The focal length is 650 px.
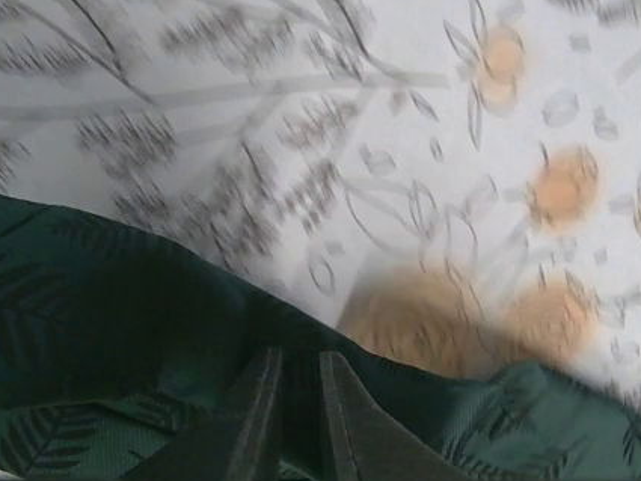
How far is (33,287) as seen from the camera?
12.4 cm

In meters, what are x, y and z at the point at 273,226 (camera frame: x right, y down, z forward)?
(-0.010, -0.003, 0.144)

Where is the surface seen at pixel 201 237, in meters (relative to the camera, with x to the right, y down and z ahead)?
(-0.026, -0.001, 0.139)

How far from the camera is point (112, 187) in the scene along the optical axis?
5.13 inches

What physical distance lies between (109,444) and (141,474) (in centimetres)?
7.0

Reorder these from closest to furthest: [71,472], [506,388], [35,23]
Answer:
[35,23] < [71,472] < [506,388]

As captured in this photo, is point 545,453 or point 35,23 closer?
point 35,23

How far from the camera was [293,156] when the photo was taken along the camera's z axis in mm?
141

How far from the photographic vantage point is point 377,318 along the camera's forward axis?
15.8cm

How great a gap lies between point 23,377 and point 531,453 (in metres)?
0.14

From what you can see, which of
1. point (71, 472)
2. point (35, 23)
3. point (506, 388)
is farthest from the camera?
point (506, 388)

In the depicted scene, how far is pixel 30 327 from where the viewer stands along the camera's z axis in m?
0.12

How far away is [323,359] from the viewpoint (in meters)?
0.14

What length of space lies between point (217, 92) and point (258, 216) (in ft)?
0.09

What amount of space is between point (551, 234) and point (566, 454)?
7.1cm

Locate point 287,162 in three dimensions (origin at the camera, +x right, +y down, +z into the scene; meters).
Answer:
(-0.007, -0.017, 0.141)

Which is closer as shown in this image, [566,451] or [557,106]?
[557,106]

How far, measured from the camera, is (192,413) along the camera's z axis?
5.62 inches

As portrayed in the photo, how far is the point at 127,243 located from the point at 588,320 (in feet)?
0.42

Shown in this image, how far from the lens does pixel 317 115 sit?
0.14 metres

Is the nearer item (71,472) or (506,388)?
(71,472)

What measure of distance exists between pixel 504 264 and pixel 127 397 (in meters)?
0.10

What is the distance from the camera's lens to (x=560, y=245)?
171 millimetres
